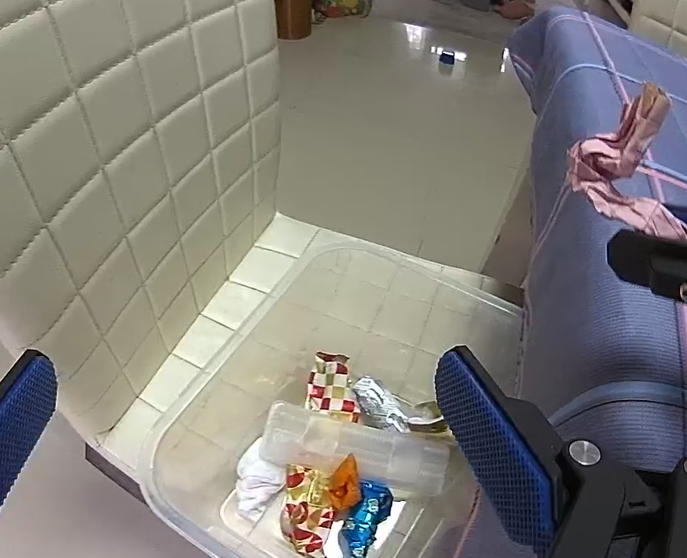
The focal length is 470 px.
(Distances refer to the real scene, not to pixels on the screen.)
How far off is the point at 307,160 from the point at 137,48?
119.7 cm

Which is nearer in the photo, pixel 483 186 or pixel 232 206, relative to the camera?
pixel 232 206

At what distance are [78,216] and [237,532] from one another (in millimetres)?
300

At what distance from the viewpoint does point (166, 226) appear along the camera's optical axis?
38.8 centimetres

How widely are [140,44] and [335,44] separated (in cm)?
203.1

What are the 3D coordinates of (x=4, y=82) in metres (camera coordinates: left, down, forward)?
(0.178, -0.104, 0.186)

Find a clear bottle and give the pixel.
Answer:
[353,444]

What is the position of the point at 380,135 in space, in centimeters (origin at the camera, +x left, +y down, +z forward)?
(-14.0, -49.2, 158.1)

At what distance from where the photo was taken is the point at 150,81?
0.304 metres

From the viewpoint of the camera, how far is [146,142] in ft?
1.059

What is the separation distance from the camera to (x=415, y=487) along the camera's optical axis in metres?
0.378

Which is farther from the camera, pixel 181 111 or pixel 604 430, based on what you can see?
pixel 181 111

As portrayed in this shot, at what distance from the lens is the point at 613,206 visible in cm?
14.8

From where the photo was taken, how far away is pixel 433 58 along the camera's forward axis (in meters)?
2.063

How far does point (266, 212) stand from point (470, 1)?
288.7 centimetres

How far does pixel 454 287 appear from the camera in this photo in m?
0.375

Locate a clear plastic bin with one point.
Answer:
(467, 317)

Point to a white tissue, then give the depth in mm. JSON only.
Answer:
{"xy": [257, 487], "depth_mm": 377}

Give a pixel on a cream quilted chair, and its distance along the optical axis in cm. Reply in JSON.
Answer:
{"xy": [65, 60], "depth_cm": 22.5}

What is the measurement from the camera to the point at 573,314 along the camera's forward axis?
8.73 inches

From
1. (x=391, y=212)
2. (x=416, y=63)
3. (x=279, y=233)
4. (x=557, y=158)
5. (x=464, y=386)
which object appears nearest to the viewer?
(x=464, y=386)
